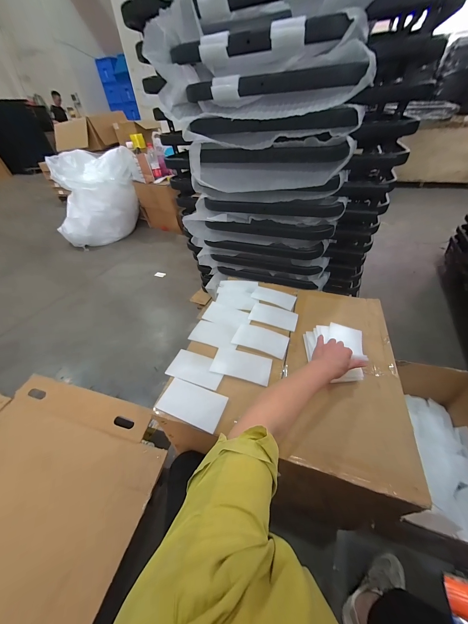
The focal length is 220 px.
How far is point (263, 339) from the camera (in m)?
0.612
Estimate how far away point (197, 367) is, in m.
0.548
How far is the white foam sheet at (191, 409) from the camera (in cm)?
48.7
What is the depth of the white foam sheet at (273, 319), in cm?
68.7
